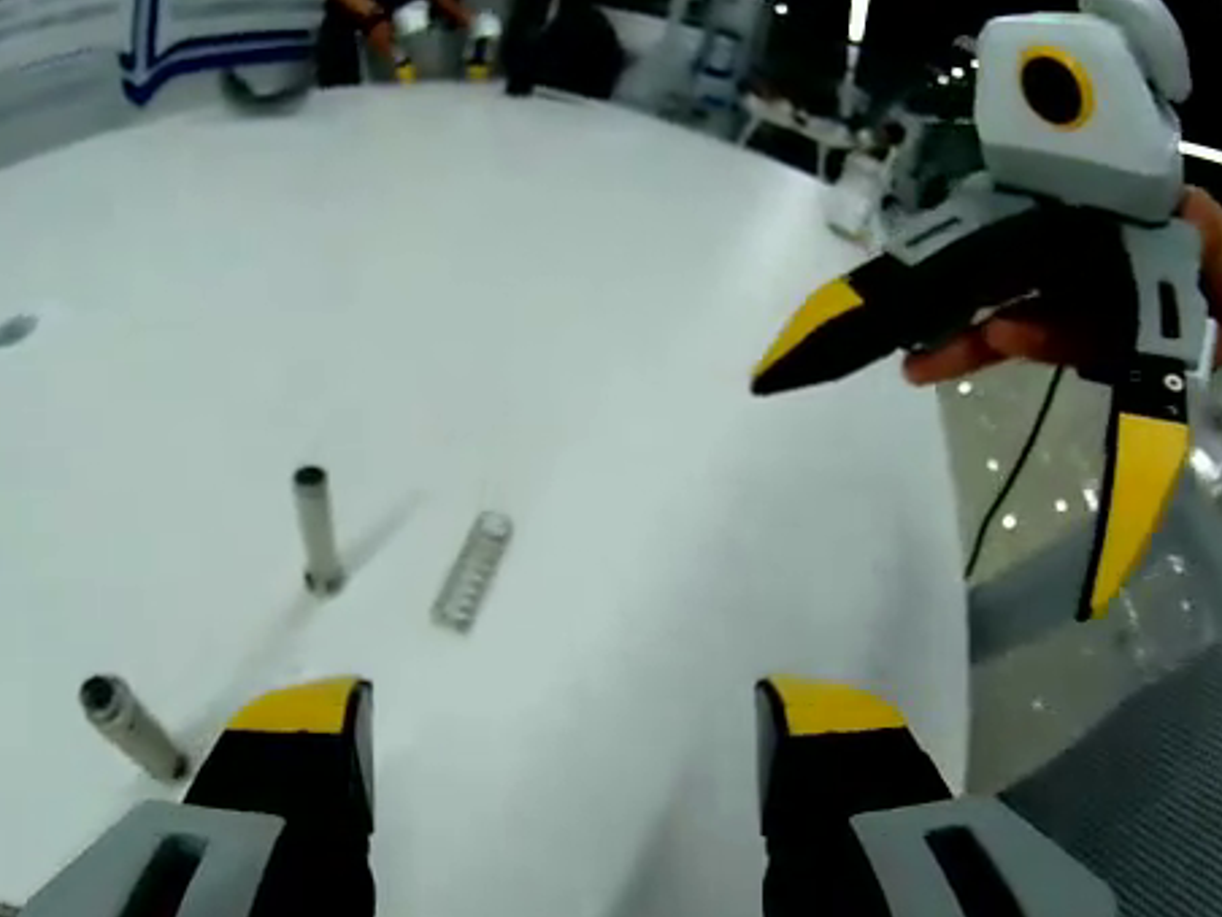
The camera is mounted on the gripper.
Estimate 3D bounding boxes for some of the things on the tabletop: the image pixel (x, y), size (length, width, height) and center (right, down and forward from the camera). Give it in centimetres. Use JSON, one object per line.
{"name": "metal cylinder", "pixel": [325, 572], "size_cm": [1.3, 0.8, 5.7], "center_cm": [-9.8, 2.9, 17.6]}

